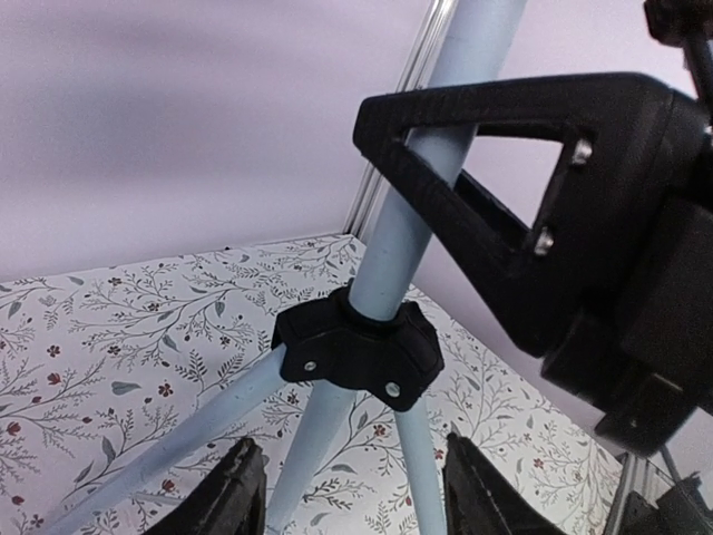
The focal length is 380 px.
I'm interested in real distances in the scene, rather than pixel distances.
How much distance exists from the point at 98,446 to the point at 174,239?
1.154 ft

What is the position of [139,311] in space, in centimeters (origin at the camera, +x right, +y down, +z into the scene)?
(-27.2, 6.2, 43.0)

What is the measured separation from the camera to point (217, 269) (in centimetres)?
55.9

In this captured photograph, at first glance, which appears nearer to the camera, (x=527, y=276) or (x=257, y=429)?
(x=527, y=276)

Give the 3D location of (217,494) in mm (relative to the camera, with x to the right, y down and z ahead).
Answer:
(-28, 47, 64)

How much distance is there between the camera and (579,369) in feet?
0.211

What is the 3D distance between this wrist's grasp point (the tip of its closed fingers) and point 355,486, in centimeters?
30.0

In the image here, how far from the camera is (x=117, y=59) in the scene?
1.129 ft

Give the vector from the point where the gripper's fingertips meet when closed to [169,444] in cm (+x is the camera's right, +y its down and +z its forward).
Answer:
(-6.8, 1.5, 2.5)

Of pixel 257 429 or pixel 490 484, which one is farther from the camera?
pixel 257 429

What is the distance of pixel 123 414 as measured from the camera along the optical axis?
31.0 centimetres

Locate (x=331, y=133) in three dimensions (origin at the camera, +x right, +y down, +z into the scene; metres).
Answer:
(-0.039, -0.232, 0.655)

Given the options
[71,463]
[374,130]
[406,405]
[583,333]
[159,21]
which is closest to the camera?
[583,333]

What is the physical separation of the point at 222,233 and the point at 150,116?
243mm

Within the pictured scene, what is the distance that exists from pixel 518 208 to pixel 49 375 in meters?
0.710

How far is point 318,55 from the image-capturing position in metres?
0.538

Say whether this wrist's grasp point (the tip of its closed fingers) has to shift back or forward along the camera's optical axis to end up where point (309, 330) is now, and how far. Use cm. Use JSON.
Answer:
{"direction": "forward", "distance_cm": 2.9}

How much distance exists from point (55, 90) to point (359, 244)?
2.027 ft

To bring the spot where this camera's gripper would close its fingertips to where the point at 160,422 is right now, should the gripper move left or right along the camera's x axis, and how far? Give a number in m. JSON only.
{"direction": "left", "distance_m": 0.191}

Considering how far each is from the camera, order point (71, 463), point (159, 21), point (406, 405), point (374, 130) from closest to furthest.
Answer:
point (374, 130) → point (406, 405) → point (71, 463) → point (159, 21)

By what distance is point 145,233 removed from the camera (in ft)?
1.658

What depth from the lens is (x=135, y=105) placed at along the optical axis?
0.394 meters

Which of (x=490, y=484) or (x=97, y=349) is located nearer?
(x=490, y=484)

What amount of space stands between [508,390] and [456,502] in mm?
527

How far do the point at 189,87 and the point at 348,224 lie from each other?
0.479 metres

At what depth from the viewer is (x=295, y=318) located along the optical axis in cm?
12.8

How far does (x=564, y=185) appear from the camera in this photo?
0.210 feet
